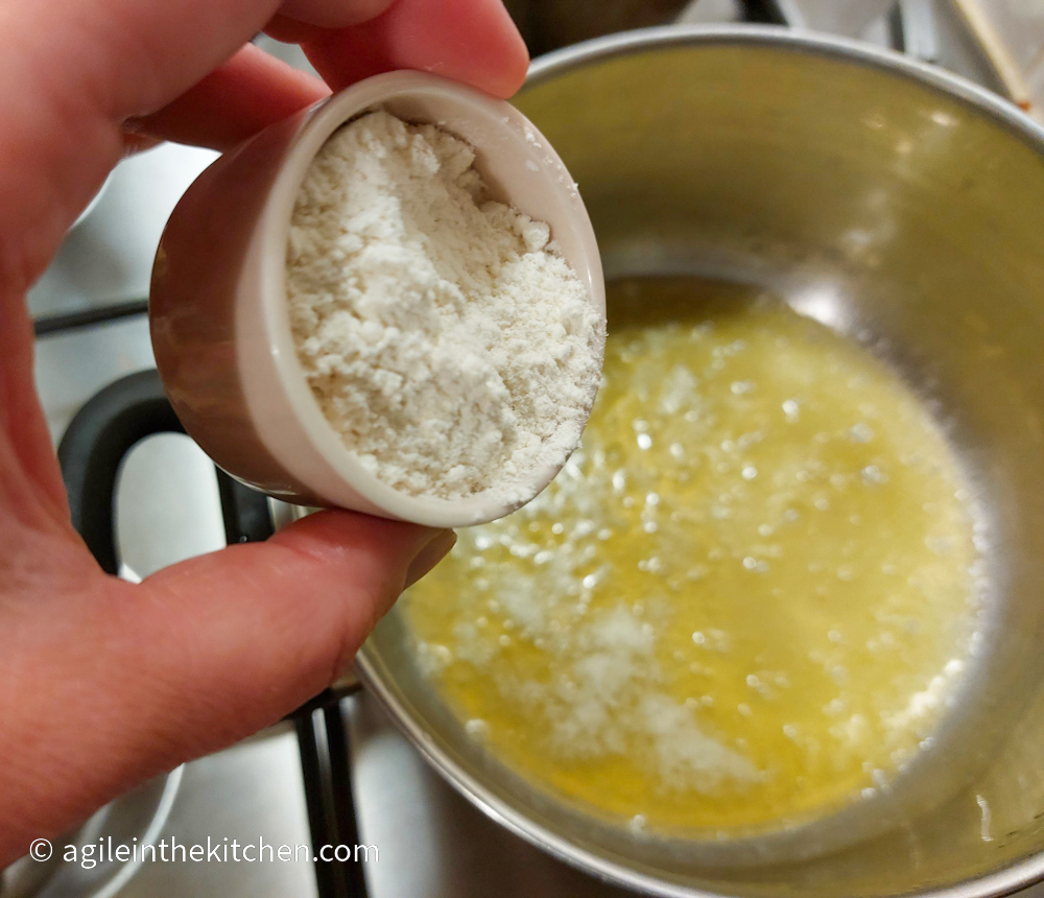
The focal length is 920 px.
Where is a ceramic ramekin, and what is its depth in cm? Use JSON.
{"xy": [253, 310], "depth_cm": 10.1}
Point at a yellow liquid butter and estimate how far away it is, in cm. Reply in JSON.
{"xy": [717, 576], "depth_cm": 22.1}
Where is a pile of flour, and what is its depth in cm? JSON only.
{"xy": [436, 317], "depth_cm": 11.1}
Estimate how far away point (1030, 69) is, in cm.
25.4
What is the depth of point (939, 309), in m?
0.25
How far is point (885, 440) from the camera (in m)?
0.25
